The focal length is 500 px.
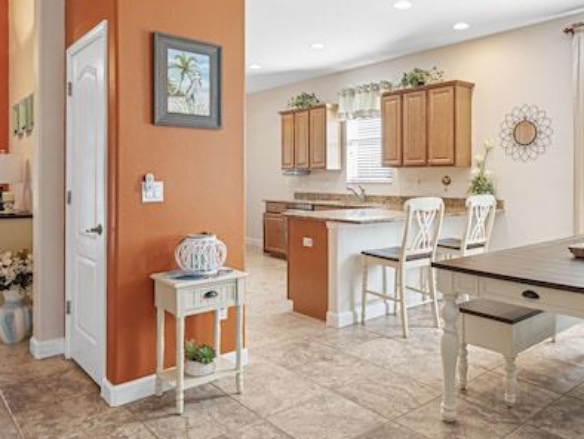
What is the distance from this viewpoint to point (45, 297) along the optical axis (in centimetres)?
364

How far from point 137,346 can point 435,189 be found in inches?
161

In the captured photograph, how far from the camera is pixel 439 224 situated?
3.96 metres

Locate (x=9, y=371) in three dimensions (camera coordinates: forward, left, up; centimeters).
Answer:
(343, 173, -93)

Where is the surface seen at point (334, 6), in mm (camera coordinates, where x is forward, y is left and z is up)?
(4478, -395, 1981)

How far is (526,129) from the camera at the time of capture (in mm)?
4813

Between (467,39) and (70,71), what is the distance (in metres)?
4.05

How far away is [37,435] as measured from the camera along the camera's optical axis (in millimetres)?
2586

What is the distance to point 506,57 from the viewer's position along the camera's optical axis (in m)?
4.96

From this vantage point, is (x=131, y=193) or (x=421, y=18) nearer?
(x=131, y=193)

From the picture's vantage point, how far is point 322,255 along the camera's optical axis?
4259 millimetres

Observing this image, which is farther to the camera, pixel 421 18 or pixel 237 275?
pixel 421 18

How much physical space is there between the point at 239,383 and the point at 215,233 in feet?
2.82

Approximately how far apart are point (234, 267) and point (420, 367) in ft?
4.38

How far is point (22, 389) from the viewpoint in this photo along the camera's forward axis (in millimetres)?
3133

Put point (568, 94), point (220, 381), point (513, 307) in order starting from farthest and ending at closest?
point (568, 94) → point (220, 381) → point (513, 307)

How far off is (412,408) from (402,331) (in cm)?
124

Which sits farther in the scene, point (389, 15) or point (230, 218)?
point (389, 15)

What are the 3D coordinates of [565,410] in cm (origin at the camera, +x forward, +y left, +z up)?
(254, -142, -98)

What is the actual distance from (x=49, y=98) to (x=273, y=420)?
2.55 meters

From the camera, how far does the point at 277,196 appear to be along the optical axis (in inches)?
339

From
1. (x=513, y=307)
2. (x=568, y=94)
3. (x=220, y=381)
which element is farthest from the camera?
(x=568, y=94)

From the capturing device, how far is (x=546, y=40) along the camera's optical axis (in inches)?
180
